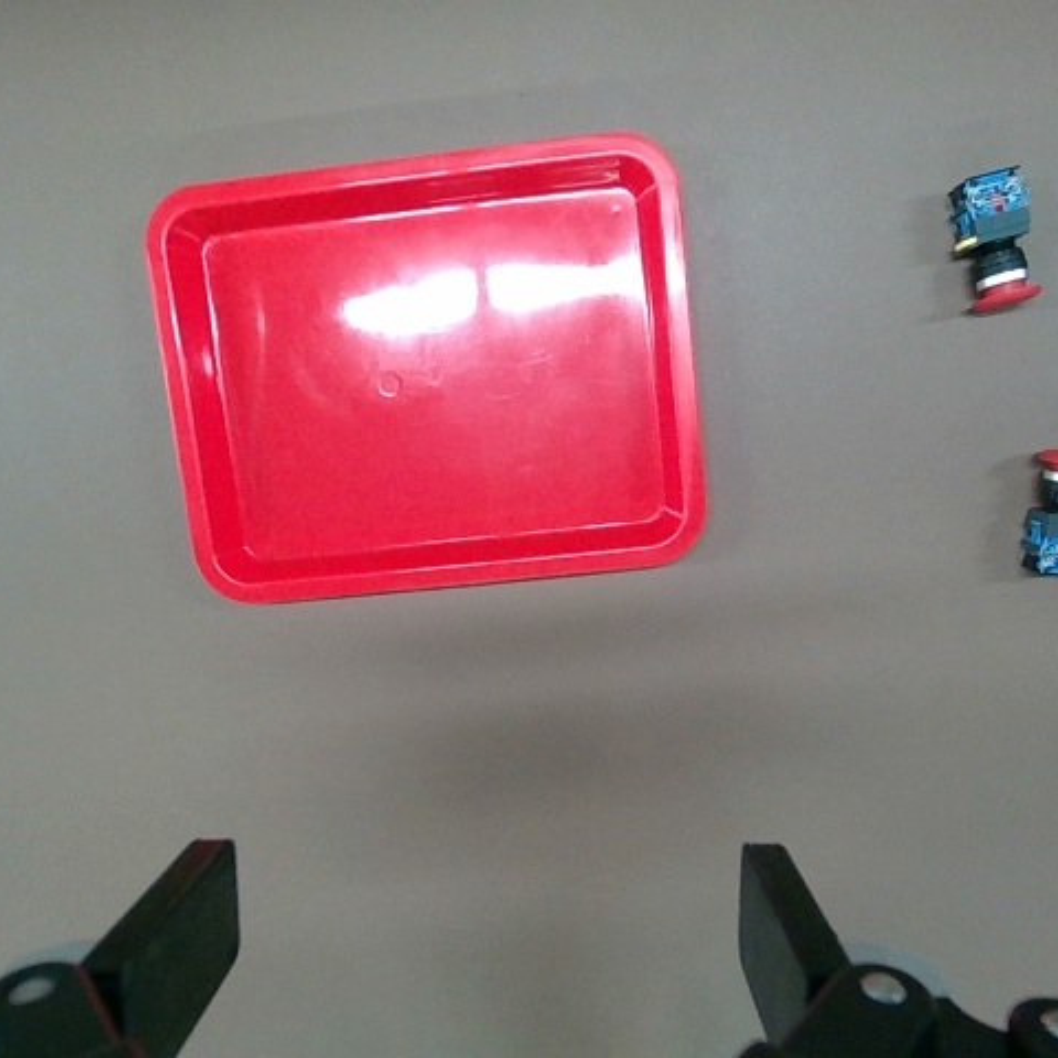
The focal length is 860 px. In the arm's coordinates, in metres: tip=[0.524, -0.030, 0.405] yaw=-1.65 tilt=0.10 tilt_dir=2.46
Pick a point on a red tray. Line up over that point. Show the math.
Red tray: at (428, 358)
Going straight down, the gripper lands at: (563, 528)
Gap right in the image ~ -0.086 m
Gap up in the image ~ 0.114 m
Image right, in the arm's axes = (cos(yaw), sin(yaw)) = (cos(-1.65), sin(-1.65)) = (-0.079, -0.997)
Image up, in the arm's axes = (-sin(yaw), cos(yaw)) = (0.997, -0.079)
Move = gap right * image right + gap up * image up = -0.086 * (-0.079, -0.997) + 0.114 * (0.997, -0.079) = (0.120, 0.077) m
Target = tip + move = (0.524, -0.030) + (0.120, 0.077) = (0.644, 0.047) m
Length of the move = sqrt(0.120**2 + 0.077**2) = 0.143 m
Lined up before the move (within 0.02 m)? 0.143 >= 0.02, so no
